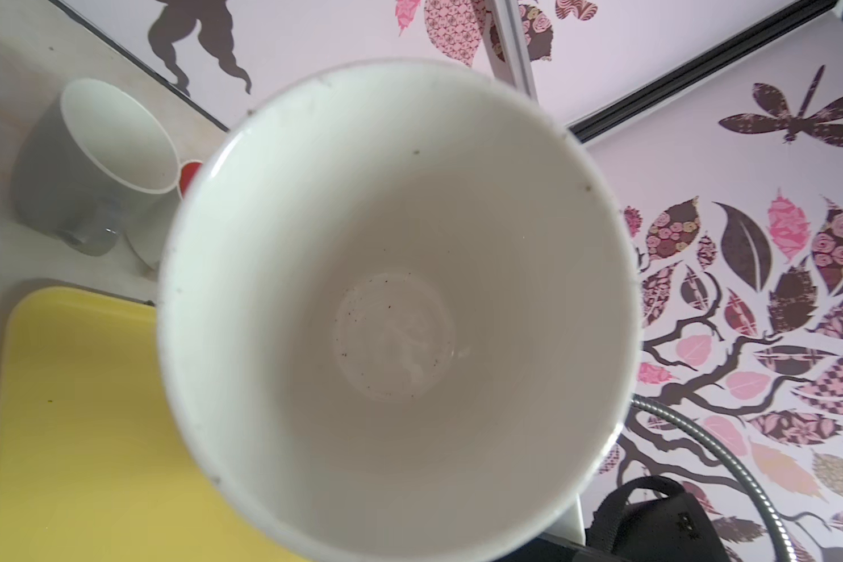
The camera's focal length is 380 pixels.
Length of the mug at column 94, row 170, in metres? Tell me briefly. I'd say 0.116 m.
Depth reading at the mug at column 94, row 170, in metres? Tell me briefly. About 0.246 m.
